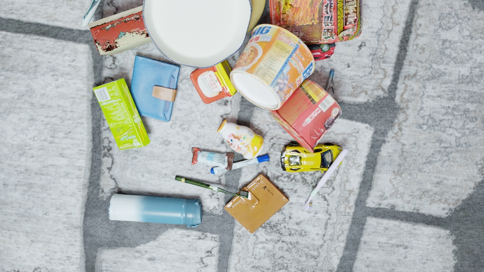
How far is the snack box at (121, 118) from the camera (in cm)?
78.2
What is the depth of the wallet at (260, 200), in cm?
86.3
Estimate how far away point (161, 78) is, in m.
0.761
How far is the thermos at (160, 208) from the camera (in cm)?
84.5
